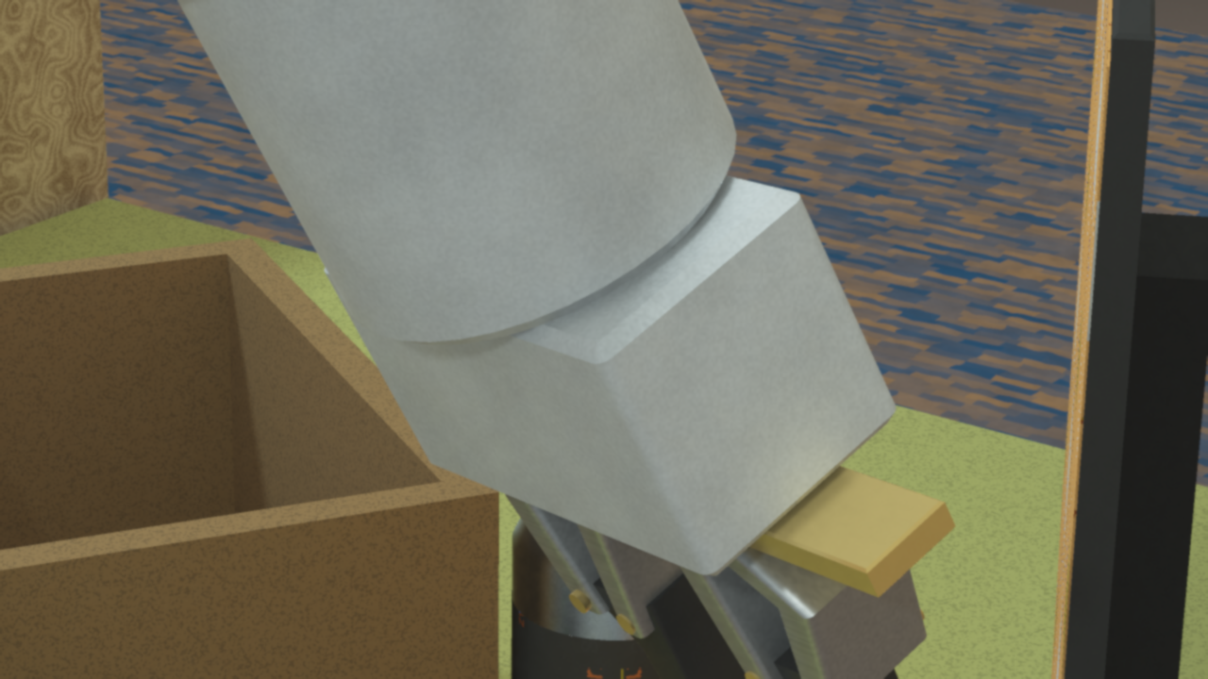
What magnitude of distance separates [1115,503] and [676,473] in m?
0.161

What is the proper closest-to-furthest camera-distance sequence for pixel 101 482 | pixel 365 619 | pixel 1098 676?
pixel 1098 676 < pixel 365 619 < pixel 101 482

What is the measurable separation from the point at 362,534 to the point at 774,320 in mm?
484

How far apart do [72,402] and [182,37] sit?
4.297m

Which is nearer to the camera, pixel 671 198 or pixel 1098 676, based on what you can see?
pixel 671 198

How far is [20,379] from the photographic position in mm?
1168

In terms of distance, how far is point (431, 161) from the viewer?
0.472 meters

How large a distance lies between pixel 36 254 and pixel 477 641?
75.8 centimetres

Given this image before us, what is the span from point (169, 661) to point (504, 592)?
0.362 metres

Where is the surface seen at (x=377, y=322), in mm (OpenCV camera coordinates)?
(-36, -3, 500)

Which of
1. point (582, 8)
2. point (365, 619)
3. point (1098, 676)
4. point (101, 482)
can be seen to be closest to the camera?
point (582, 8)

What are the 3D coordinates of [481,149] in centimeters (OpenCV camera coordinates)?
(-1.8, -2.9, 47.1)

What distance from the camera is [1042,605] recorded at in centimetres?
129.9

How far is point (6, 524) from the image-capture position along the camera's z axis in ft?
3.888

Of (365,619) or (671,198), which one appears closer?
(671,198)

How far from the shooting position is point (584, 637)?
990mm

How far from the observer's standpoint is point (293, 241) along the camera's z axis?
441.1 centimetres

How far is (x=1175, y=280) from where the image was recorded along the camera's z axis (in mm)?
847

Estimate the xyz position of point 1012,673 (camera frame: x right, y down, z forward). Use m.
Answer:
(0.162, 0.133, 1.240)

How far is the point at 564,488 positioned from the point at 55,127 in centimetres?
127.2

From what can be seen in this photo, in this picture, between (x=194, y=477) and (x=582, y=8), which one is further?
(x=194, y=477)

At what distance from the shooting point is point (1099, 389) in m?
0.614

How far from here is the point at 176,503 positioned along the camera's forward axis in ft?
3.972
